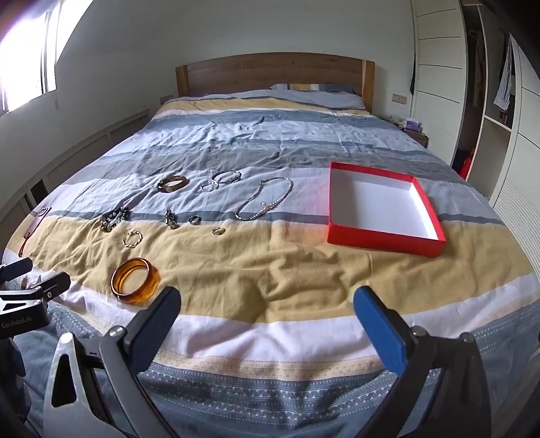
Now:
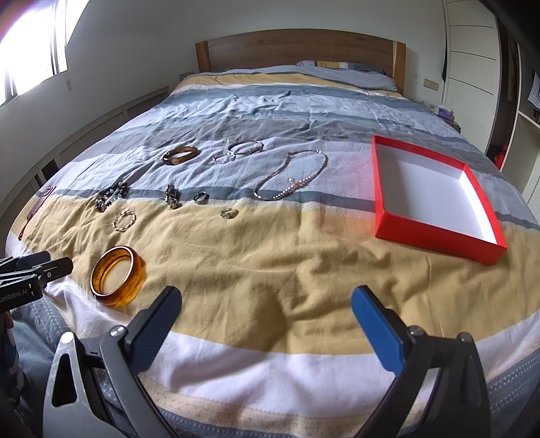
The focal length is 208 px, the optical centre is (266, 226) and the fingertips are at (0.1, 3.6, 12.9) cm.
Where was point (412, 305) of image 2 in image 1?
[357, 289]
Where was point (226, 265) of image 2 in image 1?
[220, 266]
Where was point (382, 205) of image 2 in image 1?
[329, 220]
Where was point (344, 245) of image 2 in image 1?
[302, 248]
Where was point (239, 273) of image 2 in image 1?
[229, 271]
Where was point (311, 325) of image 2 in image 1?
[281, 303]
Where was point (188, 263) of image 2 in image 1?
[192, 266]
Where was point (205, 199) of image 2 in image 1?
[198, 221]
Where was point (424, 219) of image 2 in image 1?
[369, 226]
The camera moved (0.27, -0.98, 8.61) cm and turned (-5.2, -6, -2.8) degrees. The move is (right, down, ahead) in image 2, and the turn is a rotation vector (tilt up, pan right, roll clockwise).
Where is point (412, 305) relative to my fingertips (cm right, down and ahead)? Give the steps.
In image 1: (357, 289)
Lens distortion: too large to triangulate
Depth ~ 14.7 cm
Right of the camera ~ 13.5 cm
Down from the camera ~ 7.3 cm
From the fingertips = (right, down, depth) - fingertips = (13.5, 7.3, 14.7) - (0.1, 3.6, 12.9) = (13.4, 3.7, 1.8) cm
Between the fingers? no
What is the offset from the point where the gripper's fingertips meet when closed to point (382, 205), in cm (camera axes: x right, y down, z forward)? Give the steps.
In image 1: (329, 220)
Lens distortion: too large to triangulate
Depth ~ 18.7 cm
Right of the camera ~ 11.7 cm
Down from the camera ~ -2.2 cm
From the fingertips = (right, down, depth) - fingertips = (11.7, -2.2, 18.7) - (0.1, 3.6, 12.9) = (11.6, -5.8, 5.8) cm
Between the fingers? no
